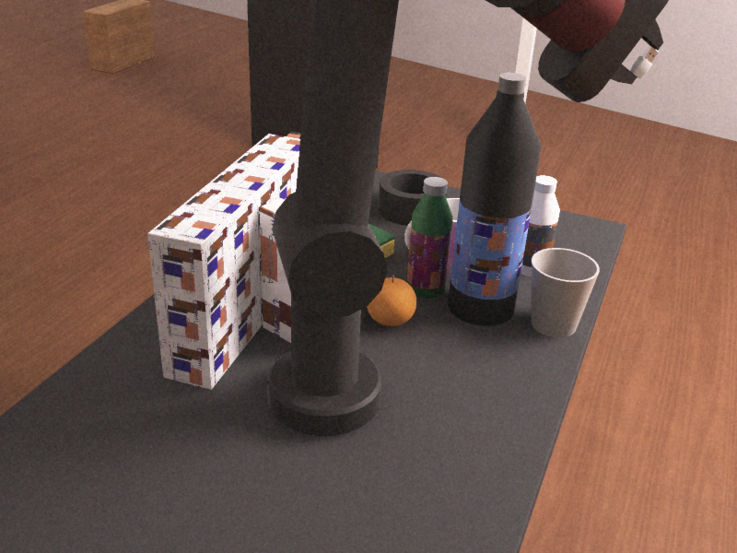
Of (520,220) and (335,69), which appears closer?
(335,69)

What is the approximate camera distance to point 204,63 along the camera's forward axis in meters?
3.96

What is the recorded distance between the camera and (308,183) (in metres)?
0.73

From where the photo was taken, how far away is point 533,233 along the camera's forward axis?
1.11 meters

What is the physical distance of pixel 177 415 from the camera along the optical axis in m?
0.86

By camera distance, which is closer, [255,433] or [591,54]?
[591,54]

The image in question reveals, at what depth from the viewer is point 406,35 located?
4.11 meters

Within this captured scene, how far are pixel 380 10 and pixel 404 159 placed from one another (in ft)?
7.89

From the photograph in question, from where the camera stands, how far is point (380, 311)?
3.258 ft

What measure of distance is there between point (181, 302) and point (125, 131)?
2507 millimetres

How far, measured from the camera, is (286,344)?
0.98 meters

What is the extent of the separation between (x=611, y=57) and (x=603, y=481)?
115.4 cm

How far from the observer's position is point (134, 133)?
315.4cm

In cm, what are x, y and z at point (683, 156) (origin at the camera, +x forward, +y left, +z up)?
(320.0, -124.6, 47.6)

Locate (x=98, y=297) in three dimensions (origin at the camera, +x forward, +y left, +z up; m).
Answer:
(2.159, 0.723, -0.055)

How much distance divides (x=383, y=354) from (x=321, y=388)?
149mm

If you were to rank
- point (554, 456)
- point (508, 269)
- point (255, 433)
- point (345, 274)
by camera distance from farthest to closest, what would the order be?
point (554, 456) → point (508, 269) → point (255, 433) → point (345, 274)
